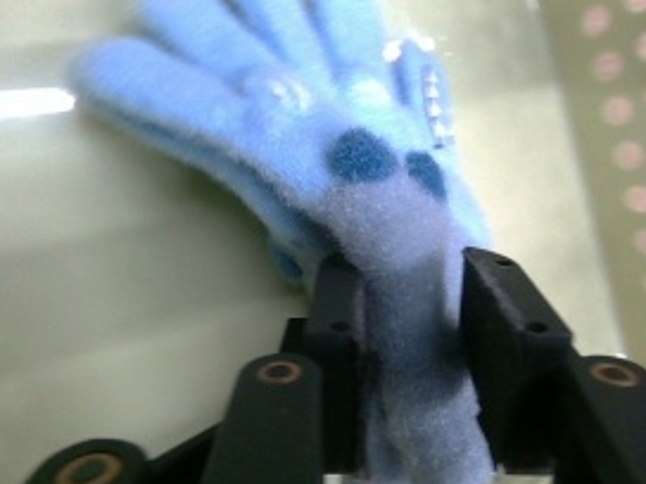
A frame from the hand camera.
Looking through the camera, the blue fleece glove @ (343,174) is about 9.2 centimeters away.
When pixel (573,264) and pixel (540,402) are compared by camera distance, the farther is pixel (573,264).
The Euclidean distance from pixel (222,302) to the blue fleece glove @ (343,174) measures 5.8 centimeters.
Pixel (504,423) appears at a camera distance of 7.1 centimeters.
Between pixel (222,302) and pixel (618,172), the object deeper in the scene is pixel (618,172).
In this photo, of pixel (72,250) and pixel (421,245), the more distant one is pixel (72,250).
